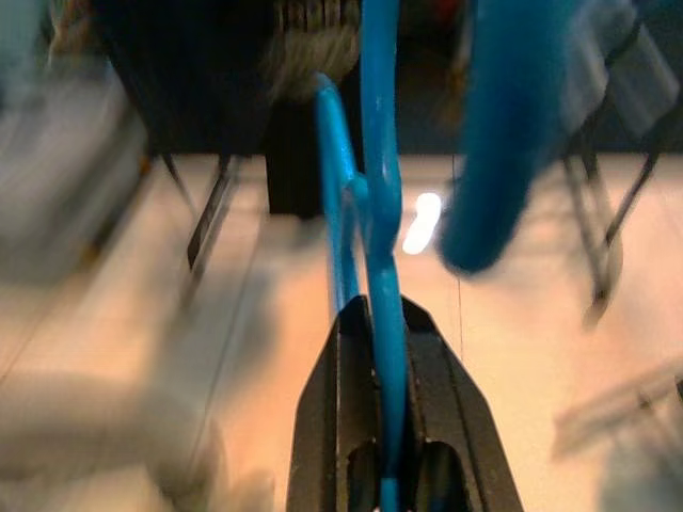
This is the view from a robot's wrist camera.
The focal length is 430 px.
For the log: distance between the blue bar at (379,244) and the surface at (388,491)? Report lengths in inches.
I'd say 1.6 in.
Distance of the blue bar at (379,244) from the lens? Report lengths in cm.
Around 7.5 cm.
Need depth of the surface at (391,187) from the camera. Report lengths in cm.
The depth is 7.3 cm.
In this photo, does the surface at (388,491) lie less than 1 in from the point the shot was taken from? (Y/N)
N
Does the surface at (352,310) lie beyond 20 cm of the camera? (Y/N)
N
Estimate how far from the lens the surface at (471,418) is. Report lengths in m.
About 0.068 m from the camera.
